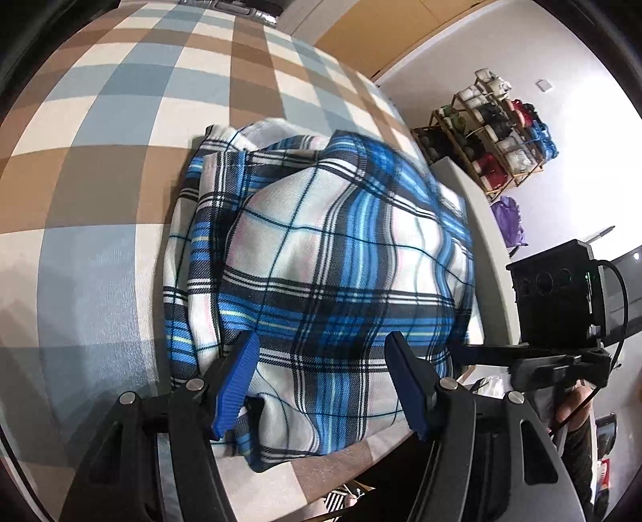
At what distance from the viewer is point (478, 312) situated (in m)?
0.40

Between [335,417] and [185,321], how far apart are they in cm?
8.7

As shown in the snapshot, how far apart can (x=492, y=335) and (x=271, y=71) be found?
0.56 m

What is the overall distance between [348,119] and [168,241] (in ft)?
0.96

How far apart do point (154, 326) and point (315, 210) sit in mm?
95

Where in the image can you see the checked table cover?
[120,161]

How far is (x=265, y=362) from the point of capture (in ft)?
0.36

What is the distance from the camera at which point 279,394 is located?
0.10 meters

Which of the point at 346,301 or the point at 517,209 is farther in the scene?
the point at 517,209

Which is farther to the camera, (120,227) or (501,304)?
(501,304)

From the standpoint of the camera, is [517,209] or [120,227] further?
[517,209]

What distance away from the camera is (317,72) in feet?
0.98

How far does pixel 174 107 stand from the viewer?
12.8cm

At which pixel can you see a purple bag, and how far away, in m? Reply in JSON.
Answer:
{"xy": [509, 221], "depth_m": 0.963}

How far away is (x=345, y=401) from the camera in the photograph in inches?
4.48

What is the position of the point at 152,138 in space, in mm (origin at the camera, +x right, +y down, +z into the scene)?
(-108, -88, 113)

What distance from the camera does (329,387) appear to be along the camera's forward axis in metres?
0.11

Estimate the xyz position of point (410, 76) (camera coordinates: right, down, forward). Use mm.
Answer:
(729, -1617, 1419)

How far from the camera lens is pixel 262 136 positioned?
15.8 centimetres
